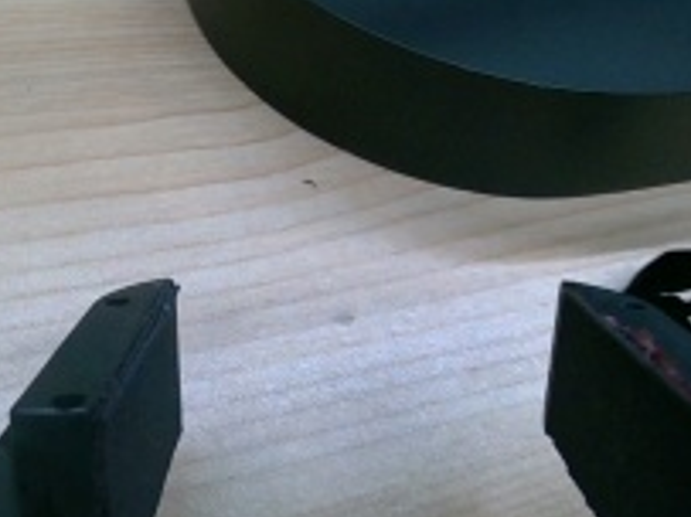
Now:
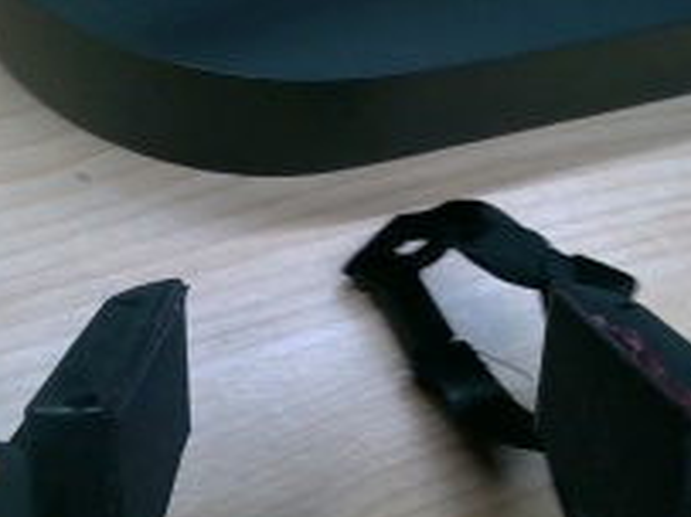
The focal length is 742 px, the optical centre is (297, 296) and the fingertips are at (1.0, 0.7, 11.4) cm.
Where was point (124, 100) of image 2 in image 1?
[351, 96]
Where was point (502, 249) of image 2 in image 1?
out of view
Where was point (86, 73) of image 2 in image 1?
[311, 61]
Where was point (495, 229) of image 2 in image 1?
out of view
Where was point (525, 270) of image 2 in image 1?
out of view
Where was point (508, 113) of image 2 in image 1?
out of view
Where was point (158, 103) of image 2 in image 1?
[388, 102]
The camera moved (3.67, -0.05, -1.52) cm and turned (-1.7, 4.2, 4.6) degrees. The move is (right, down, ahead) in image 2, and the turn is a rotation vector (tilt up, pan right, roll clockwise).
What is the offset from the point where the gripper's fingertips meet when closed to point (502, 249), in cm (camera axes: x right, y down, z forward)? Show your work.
In image 1: out of view, so can't triangulate
Depth by eye ≈ 13.3 cm
Right of the camera = (x - centre x) * depth / focal length = (502 - 297) * 13.3 / 742 = 3.7 cm
Down from the camera = (y - centre y) * depth / focal length = (249 - 296) * 13.3 / 742 = -0.8 cm
Offset = (right, down, depth) - fingertips = (3.7, -0.8, 13.3) - (1.0, 0.7, 11.4) = (2.7, -1.5, 1.9) cm
Is that point where the fingertips would close? no
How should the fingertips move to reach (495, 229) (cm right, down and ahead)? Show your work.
In image 1: out of view, so can't triangulate
Depth by eye ≈ 13.6 cm
Right of the camera = (x - centre x) * depth / focal length = (495 - 297) * 13.6 / 742 = 3.6 cm
Down from the camera = (y - centre y) * depth / focal length = (229 - 296) * 13.6 / 742 = -1.2 cm
Offset = (right, down, depth) - fingertips = (3.6, -1.2, 13.6) - (1.0, 0.7, 11.4) = (2.6, -1.9, 2.2) cm
Is that point where the fingertips would close? no
